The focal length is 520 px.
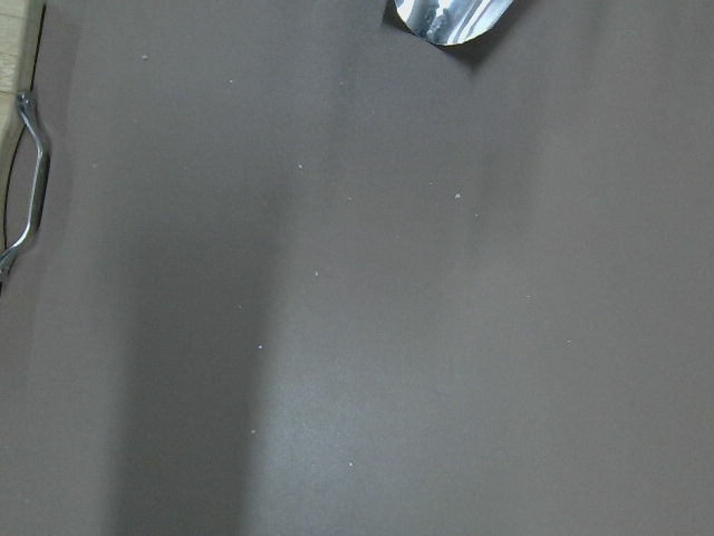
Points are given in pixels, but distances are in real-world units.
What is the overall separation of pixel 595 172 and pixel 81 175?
1.075 ft

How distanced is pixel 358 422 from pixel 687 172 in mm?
270

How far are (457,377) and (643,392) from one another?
0.409 ft

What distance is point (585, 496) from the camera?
0.345 m

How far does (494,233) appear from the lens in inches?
13.16

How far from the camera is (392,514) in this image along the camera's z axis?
342 millimetres

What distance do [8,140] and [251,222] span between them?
0.153m

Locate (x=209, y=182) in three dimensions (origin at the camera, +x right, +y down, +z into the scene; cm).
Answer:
(-9.5, -5.3, 32.7)

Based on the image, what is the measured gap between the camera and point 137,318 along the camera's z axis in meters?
0.330

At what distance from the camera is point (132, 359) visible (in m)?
0.331

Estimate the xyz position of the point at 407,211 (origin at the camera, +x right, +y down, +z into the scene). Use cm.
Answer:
(3.2, -3.5, 33.2)

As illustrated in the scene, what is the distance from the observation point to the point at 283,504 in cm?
33.9

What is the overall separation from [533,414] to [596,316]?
77 millimetres

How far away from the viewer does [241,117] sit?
0.326 m

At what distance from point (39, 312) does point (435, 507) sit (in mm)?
286

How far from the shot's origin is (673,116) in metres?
0.334

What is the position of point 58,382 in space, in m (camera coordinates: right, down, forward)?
(-0.192, 0.075, 0.330)

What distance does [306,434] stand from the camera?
0.337 meters
